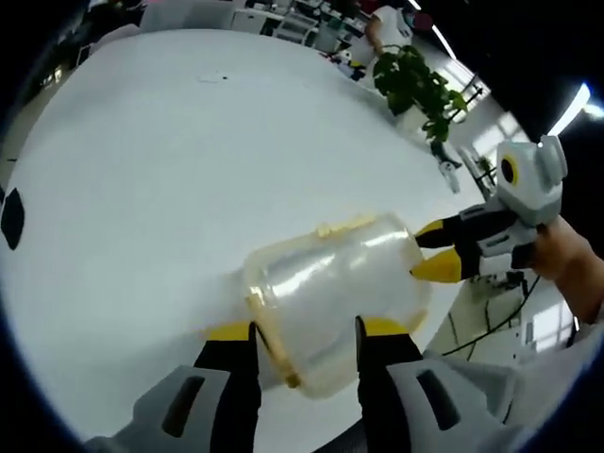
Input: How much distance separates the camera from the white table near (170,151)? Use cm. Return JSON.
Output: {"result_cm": 18.7}
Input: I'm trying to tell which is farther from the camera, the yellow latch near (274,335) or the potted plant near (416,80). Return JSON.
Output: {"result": "potted plant"}
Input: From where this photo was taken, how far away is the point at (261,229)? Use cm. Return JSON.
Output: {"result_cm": 20.5}
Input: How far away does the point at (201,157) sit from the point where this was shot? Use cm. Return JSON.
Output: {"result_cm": 20.5}
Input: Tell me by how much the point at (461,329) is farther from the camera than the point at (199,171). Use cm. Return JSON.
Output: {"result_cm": 145.0}
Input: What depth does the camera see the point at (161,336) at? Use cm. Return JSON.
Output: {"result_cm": 11.6}
